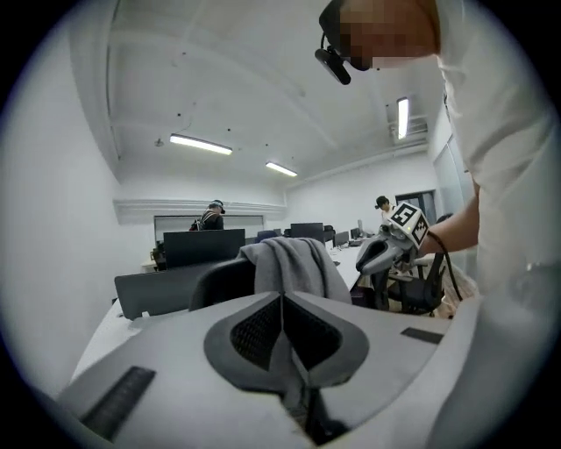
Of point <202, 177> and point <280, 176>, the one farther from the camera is point <280, 176>.
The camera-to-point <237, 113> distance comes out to 2.2 meters.
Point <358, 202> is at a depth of 3.9 meters.
